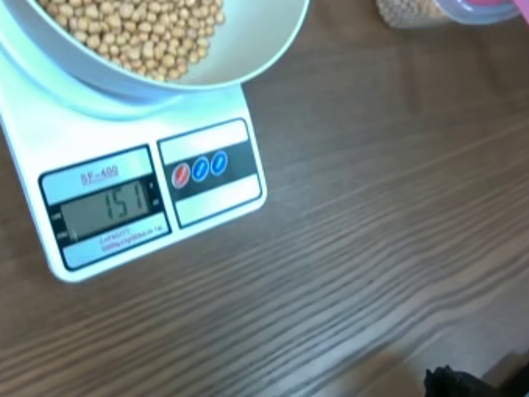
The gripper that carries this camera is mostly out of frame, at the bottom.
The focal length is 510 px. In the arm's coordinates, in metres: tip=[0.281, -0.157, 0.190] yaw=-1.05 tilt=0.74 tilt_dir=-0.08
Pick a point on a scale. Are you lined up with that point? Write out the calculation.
Scale: pixel (138, 169)
Where the gripper would land, going straight down: (27, 317)
Error right in the image ≈ 0.054 m
Error up in the image ≈ 0.083 m
Image right, in the arm's axes = (cos(yaw), sin(yaw)) = (cos(-1.05), sin(-1.05)) = (0.498, -0.867)
Image up, in the arm's axes = (-sin(yaw), cos(yaw)) = (0.867, 0.498)
Move = error right · image right + error up · image up = 0.054 · (0.498, -0.867) + 0.083 · (0.867, 0.498) = (0.099, -0.005) m
New position = tip + move = (0.281, -0.157) + (0.099, -0.005) = (0.380, -0.162) m
Distance to move = √(0.099² + (-0.005)²) = 0.099 m
Lined up (within 0.02 m)? 0.099 ≥ 0.02, so no
